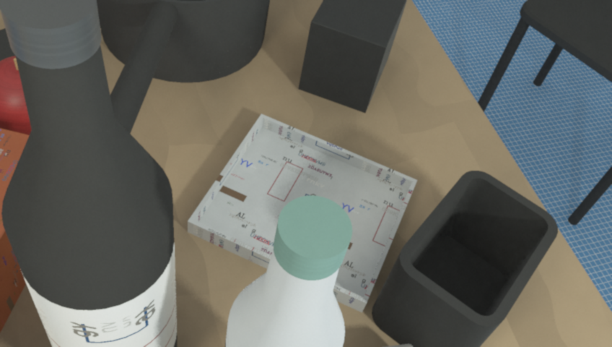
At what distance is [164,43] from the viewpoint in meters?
0.503

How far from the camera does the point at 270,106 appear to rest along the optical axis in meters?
0.610

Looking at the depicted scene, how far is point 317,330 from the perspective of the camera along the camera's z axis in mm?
296

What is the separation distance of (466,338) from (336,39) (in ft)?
0.919

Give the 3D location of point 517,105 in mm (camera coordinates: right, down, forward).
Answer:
(659, -211, 2013)

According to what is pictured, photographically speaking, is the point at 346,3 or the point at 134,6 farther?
the point at 346,3

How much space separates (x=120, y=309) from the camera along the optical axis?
1.027 feet

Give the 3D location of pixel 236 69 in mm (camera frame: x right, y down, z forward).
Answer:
(-68, -101, 630)

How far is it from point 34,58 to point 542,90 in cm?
206.0

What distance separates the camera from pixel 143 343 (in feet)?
1.172

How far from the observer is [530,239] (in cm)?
48.6

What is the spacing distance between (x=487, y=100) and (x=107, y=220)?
162.2cm

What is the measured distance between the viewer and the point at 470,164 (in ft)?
1.976

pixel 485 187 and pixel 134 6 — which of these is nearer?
pixel 485 187

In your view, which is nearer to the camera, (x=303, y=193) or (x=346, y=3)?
(x=303, y=193)

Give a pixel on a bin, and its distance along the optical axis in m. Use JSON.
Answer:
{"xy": [465, 265], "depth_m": 0.529}

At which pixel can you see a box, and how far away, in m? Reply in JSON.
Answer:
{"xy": [349, 49], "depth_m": 0.572}

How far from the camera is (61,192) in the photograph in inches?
10.16

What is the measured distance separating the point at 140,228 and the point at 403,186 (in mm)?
326
